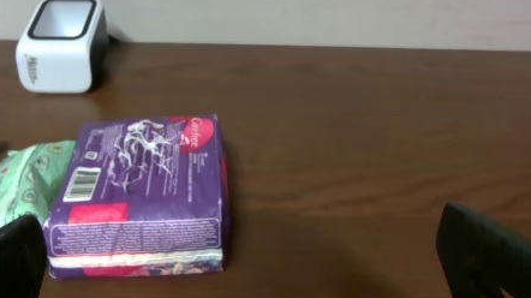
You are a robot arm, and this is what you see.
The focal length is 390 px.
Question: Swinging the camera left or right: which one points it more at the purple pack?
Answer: left

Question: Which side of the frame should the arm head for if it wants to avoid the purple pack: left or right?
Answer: right

